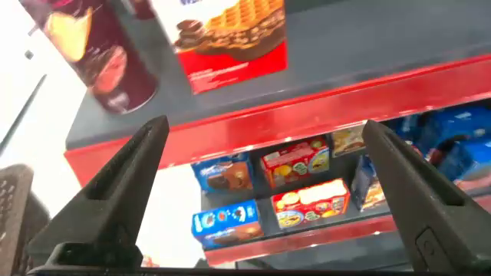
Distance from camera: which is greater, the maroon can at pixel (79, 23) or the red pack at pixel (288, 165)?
The red pack
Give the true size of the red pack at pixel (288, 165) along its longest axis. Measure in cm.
15.1 cm
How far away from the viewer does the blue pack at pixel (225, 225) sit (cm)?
49.6 cm
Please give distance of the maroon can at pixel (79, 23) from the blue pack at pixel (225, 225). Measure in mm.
410 mm
